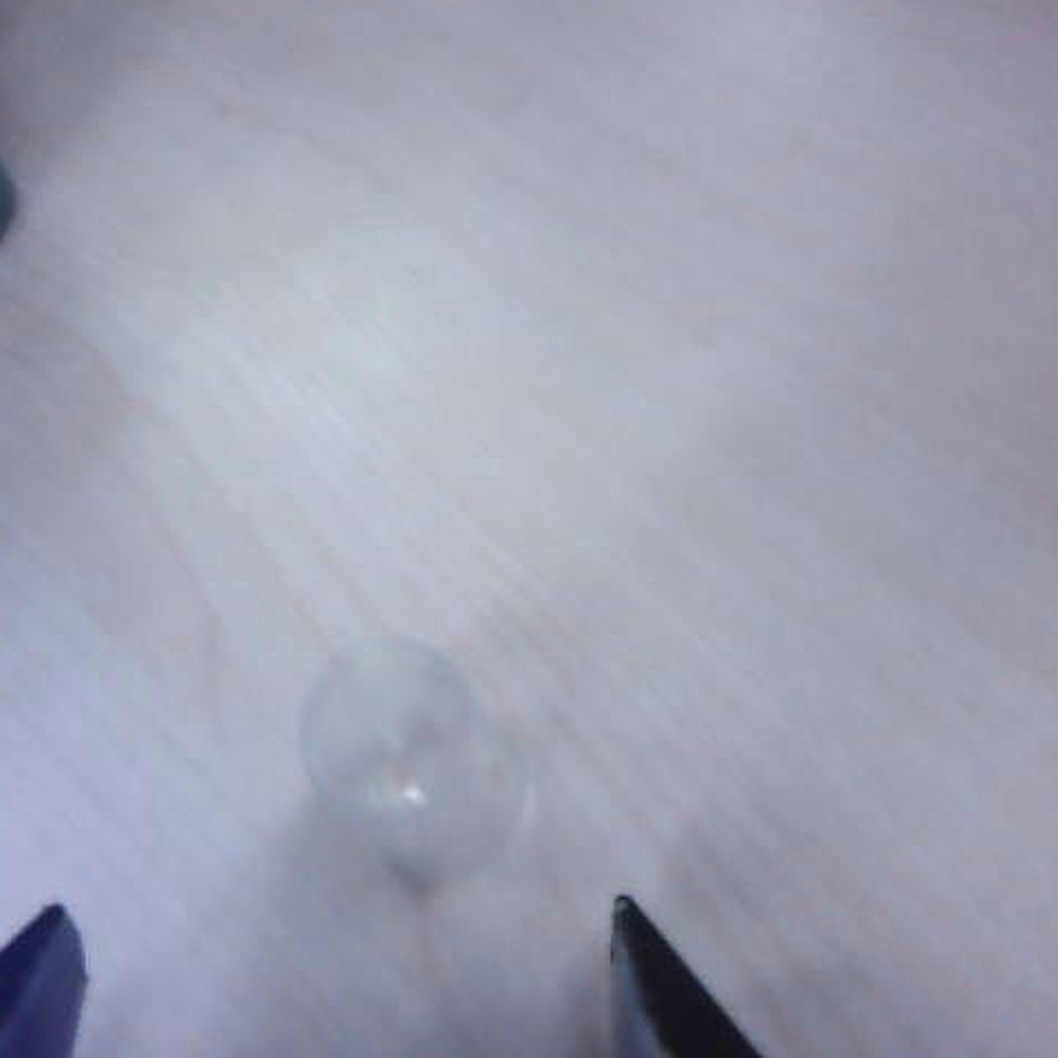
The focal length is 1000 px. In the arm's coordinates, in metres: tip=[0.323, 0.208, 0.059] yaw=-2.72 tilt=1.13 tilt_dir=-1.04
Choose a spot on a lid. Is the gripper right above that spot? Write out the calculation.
Lid: at (413, 757)
Going straight down, the gripper lands at: (431, 968)
Offset right in the picture ≈ -0.003 m
Offset up in the picture ≈ 0.025 m
Picture right, in the arm's axes = (cos(yaw), sin(yaw)) = (cos(-2.72), sin(-2.72)) = (-0.912, -0.409)
Picture up, in the arm's axes = (-sin(yaw), cos(yaw)) = (0.409, -0.912)
Move = offset right × picture right + offset up × picture up = -0.003 × (-0.912, -0.409) + 0.025 × (0.409, -0.912) = (0.013, -0.022) m
New position = tip + move = (0.323, 0.208) + (0.013, -0.022) = (0.336, 0.186) m
Length of the move = √(0.013² + (-0.022)²) = 0.026 m
Lined up (within 0.02 m)? 0.026 ≥ 0.02, so no
